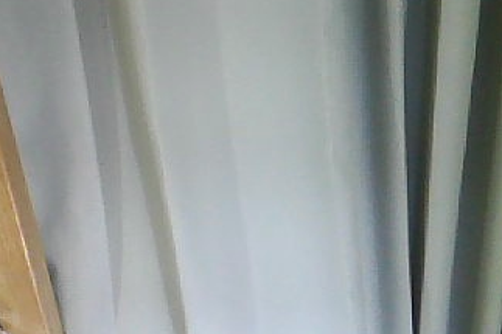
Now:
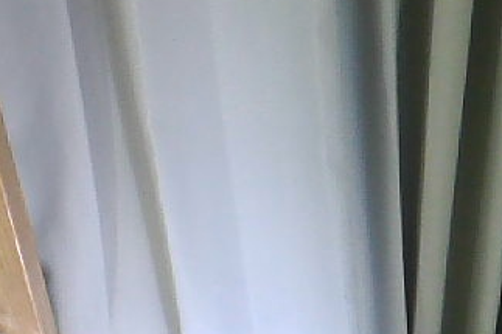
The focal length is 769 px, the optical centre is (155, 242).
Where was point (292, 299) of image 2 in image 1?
[298, 297]
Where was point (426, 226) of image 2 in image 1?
[432, 225]
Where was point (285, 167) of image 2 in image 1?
[291, 165]
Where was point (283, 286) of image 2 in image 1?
[289, 285]
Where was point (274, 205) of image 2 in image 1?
[280, 204]
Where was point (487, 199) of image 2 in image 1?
[493, 199]
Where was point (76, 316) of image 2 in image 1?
[82, 314]
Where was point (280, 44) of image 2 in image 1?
[287, 42]
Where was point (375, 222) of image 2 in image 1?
[381, 222]
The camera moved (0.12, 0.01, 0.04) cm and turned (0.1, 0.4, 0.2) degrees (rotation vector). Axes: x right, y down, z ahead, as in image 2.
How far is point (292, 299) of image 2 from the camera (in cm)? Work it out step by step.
Match in image 1: (298, 297)
Lens distortion: small
With the camera's turn undone = (298, 297) rotated by (-0.1, -0.4, -0.2) degrees = (293, 298)
Parallax in x = 293 - 292 = 1 px, too small to triangulate
Depth: about 101.3 cm
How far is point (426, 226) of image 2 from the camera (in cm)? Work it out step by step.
Match in image 1: (432, 225)
Lens distortion: small
With the camera's turn undone = (432, 225) rotated by (-0.1, -0.4, -0.2) degrees = (426, 225)
Parallax in y = 225 - 226 = -1 px, too small to triangulate
Depth: about 108.4 cm
